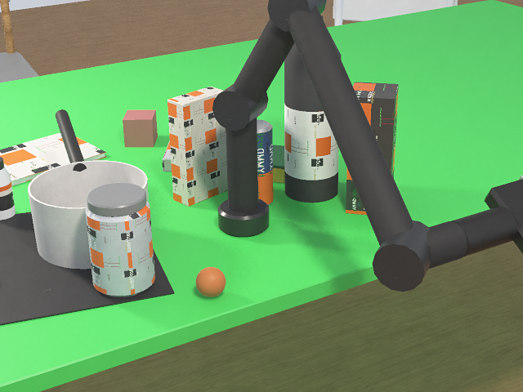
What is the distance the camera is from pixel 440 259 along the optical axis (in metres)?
1.026

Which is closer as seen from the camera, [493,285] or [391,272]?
[391,272]

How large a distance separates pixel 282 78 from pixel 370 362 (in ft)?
2.381

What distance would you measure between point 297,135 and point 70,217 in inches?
15.26

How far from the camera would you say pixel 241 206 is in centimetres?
134.4

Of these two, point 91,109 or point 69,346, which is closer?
point 69,346

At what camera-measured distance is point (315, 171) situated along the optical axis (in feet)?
4.706

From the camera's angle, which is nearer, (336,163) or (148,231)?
(148,231)

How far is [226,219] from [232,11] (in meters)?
4.383

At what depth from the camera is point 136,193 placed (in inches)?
46.22

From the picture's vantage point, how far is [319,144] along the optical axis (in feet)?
4.645

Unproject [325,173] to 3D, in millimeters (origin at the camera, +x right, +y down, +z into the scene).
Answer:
(102, -36, 1441)

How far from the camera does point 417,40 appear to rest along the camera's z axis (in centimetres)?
233.9

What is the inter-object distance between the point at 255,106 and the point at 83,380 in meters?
1.133

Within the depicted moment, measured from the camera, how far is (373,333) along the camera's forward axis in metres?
2.326

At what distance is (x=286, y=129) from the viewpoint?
56.50 inches

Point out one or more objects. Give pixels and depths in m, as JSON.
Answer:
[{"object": "ball", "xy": [211, 282], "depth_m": 1.174}, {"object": "block", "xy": [140, 128], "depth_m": 1.673}]

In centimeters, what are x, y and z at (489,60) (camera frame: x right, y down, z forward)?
(54.5, -32.4, 216.3)
